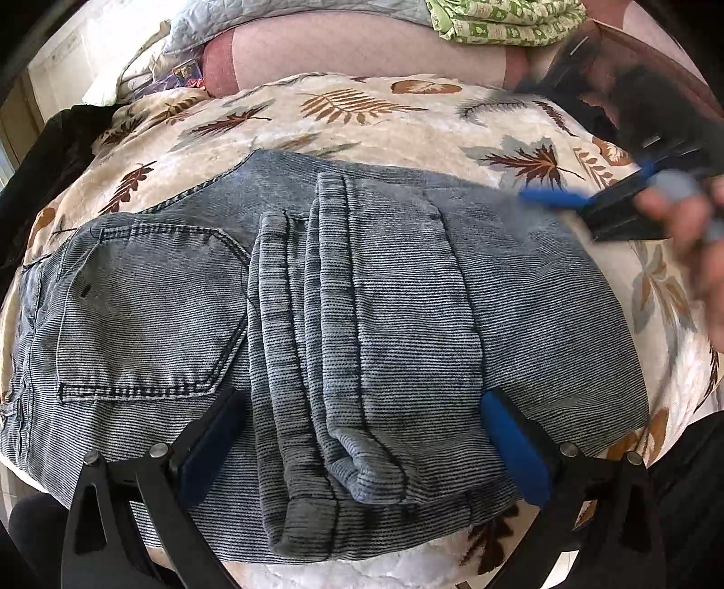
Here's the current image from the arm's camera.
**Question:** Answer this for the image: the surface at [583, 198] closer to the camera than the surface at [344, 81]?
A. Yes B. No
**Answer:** A. Yes

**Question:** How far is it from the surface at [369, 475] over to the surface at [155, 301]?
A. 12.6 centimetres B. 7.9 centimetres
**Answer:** A. 12.6 centimetres

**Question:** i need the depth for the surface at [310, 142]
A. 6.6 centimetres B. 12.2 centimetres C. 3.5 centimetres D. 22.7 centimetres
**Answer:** D. 22.7 centimetres

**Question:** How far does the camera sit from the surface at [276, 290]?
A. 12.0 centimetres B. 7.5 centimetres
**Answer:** A. 12.0 centimetres

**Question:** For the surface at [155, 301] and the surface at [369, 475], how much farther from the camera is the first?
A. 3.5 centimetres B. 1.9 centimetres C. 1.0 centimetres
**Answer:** A. 3.5 centimetres

